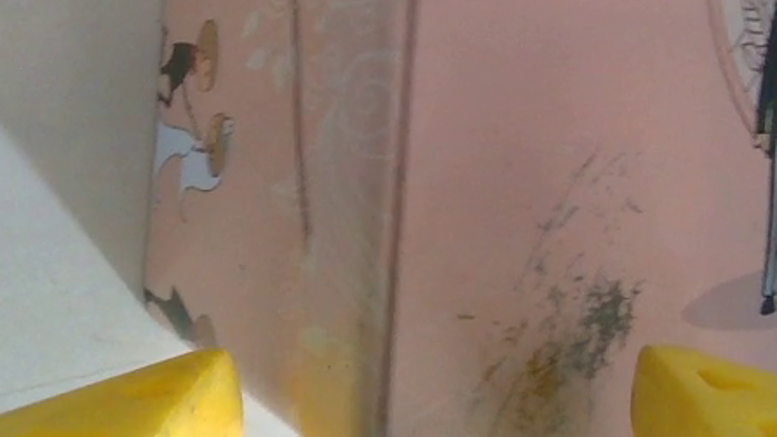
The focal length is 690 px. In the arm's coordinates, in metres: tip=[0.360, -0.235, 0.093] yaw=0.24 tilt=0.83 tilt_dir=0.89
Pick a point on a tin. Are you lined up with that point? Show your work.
Tin: at (561, 60)
Going straight down, the gripper lands at: (434, 383)
Error right in the picture ≈ 0.011 m
Error up in the picture ≈ 0.044 m
Picture right, in the arm's axes = (cos(yaw), sin(yaw)) = (cos(0.24), sin(0.24)) = (0.971, 0.238)
Picture up, in the arm's axes = (-sin(yaw), cos(yaw)) = (-0.238, 0.971)
Move = error right · picture right + error up · picture up = 0.011 · (0.971, 0.238) + 0.044 · (-0.238, 0.971) = (0.000, 0.045) m
Goal = tip + move = (0.360, -0.235) + (0.000, 0.045) = (0.360, -0.190) m
Distance to move = √(0.000² + 0.045²) = 0.045 m
Lined up (within 0.02 m)? 0.045 ≥ 0.02, so no
